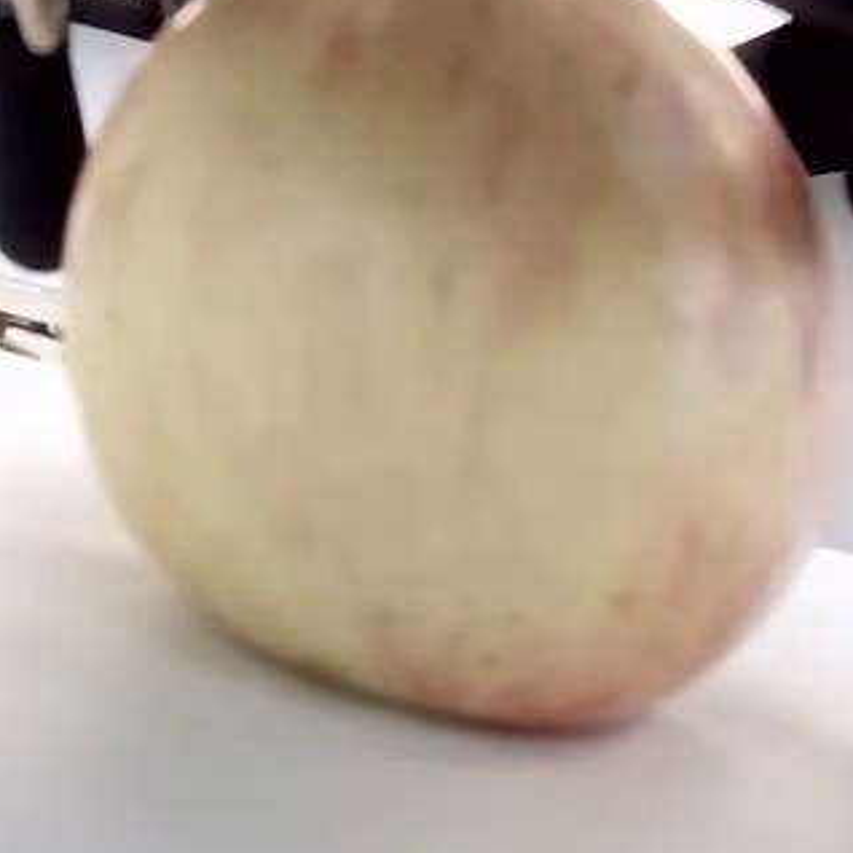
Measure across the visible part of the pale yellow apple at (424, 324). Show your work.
Real size: about 6.0 cm
Edge pixels: (69, 274), (837, 383)
Apparent size = sqrt((837 - 69)^2 + (383 - 274)^2) = 776 px
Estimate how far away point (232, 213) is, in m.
0.075
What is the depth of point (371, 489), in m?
0.074
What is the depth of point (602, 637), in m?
0.075
